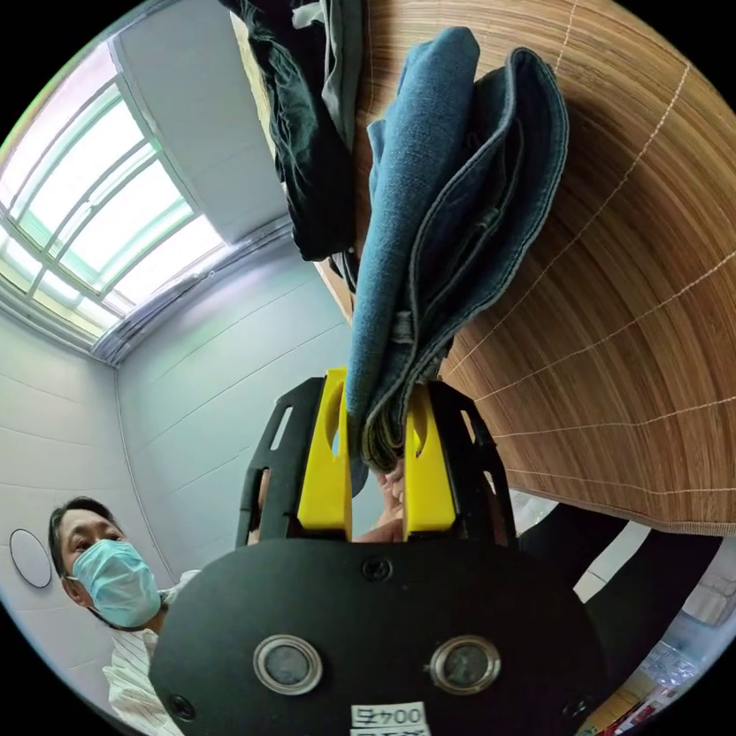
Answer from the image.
depth at the spot at pixel (269, 355): 2.16 m
sensor-to-spot at pixel (539, 325) distance: 0.21 m
camera range to the spot at pixel (252, 244): 2.20 m
